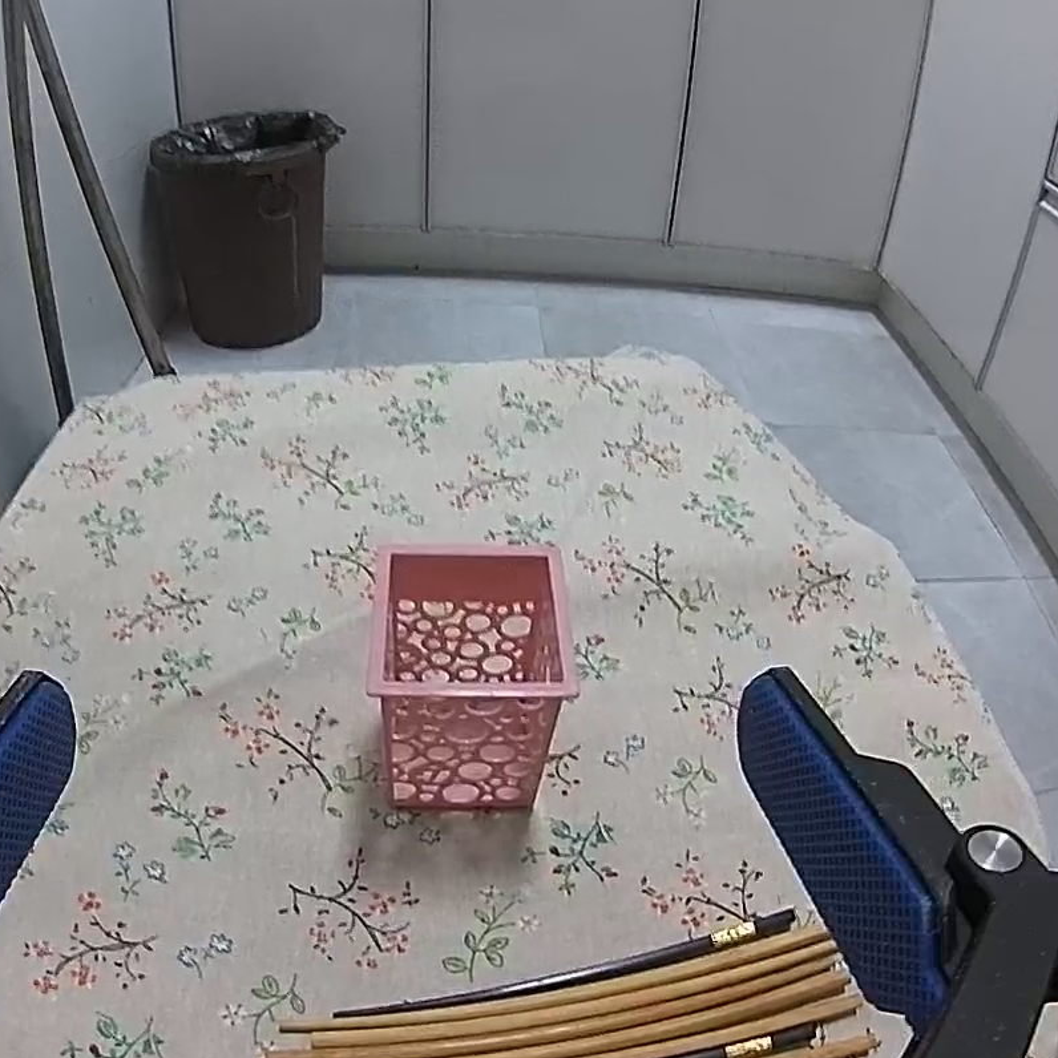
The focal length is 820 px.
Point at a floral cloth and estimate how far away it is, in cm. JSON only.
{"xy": [222, 877], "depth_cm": 31.7}
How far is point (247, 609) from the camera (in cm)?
43.9
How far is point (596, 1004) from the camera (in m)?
0.267
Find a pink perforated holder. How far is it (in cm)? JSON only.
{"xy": [459, 715], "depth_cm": 30.0}
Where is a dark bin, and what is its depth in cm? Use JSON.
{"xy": [245, 176], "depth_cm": 100.8}
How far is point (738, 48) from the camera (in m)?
1.077
